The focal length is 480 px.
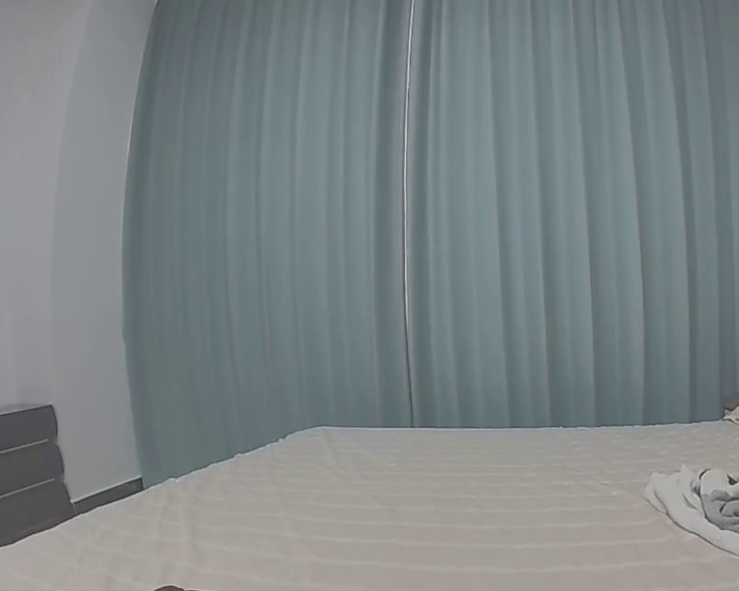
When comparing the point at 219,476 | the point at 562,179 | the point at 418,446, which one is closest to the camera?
the point at 219,476

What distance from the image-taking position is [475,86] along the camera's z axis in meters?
2.041

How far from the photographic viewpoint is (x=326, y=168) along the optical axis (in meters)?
2.287

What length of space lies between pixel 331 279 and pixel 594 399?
1.264m

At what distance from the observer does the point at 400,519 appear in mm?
833

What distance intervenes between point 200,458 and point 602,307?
84.20 inches

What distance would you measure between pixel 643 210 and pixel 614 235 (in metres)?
0.164

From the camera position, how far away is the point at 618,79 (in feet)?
5.891

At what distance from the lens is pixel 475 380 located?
195.7 cm

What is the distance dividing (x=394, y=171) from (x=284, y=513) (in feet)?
5.195

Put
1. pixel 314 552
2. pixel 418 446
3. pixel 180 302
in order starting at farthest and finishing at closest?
pixel 180 302 > pixel 418 446 > pixel 314 552

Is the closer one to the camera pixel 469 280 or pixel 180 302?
pixel 469 280

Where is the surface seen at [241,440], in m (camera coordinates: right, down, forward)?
(-0.664, 0.689, 2.412)

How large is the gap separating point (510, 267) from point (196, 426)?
5.846 feet

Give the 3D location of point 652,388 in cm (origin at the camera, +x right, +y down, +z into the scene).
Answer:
(112.2, 35.9, 166.2)

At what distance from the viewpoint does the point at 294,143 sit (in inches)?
93.08

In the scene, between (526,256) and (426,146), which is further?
(426,146)

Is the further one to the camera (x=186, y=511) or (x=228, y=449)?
(x=228, y=449)

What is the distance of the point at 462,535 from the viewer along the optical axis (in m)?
0.726

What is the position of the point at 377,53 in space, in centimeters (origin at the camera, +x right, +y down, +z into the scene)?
(-1.8, -111.6, 222.1)

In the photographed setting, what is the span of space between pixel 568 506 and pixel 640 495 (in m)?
0.153

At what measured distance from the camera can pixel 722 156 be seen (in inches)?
63.06

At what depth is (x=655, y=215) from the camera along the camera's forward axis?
5.586ft
